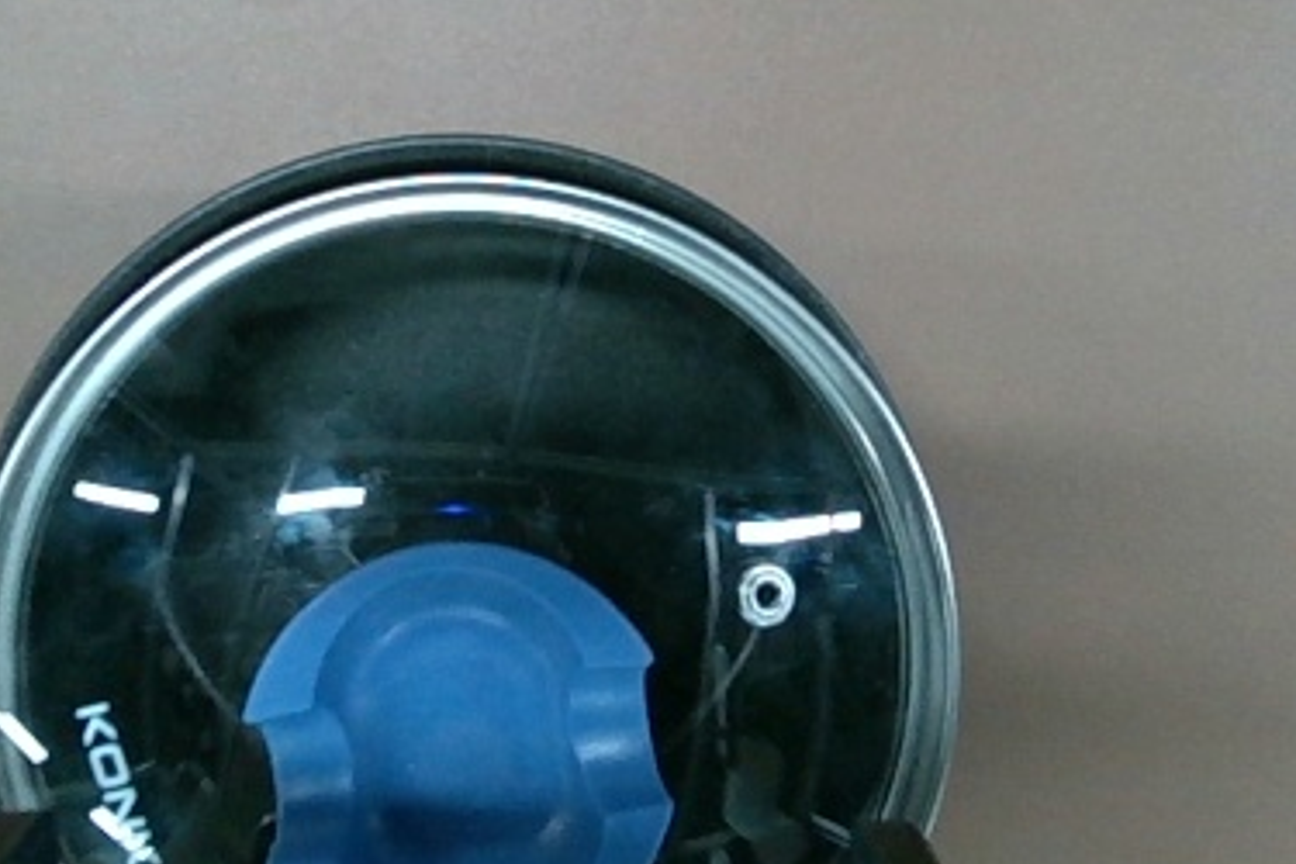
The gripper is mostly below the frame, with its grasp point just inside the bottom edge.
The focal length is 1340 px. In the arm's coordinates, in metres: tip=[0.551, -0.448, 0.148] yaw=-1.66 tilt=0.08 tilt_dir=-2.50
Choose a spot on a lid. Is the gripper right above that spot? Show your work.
Lid: at (468, 606)
Going straight down, the gripper lands at: (461, 742)
Error right in the picture ≈ 0.001 m
Error up in the picture ≈ 0.019 m
Picture right, in the arm's axes = (cos(yaw), sin(yaw)) = (cos(-1.66), sin(-1.66)) = (-0.089, -0.996)
Picture up, in the arm's axes = (-sin(yaw), cos(yaw)) = (0.996, -0.089)
Move = error right × picture right + error up × picture up = 0.001 × (-0.089, -0.996) + 0.019 × (0.996, -0.089) = (0.019, -0.003) m
New position = tip + move = (0.551, -0.448) + (0.019, -0.003) = (0.570, -0.451) m
Length of the move = √(0.019² + (-0.003)²) = 0.019 m
Lined up (within 0.02 m)? 0.019 < 0.02, so yes
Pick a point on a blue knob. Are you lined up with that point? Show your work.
Blue knob: at (451, 710)
Going straight down, the gripper lands at: (461, 742)
Error right in the picture ≈ -0.001 m
Error up in the picture ≈ 0.004 m
Picture right, in the arm's axes = (cos(yaw), sin(yaw)) = (cos(-1.66), sin(-1.66)) = (-0.089, -0.996)
Picture up, in the arm's axes = (-sin(yaw), cos(yaw)) = (0.996, -0.089)
Move = error right × picture right + error up × picture up = -0.001 × (-0.089, -0.996) + 0.004 × (0.996, -0.089) = (0.004, 0.001) m
New position = tip + move = (0.551, -0.448) + (0.004, 0.001) = (0.555, -0.447) m
Length of the move = √(0.004² + 0.001²) = 0.004 m
Lined up (within 0.02 m)? 0.004 < 0.02, so yes
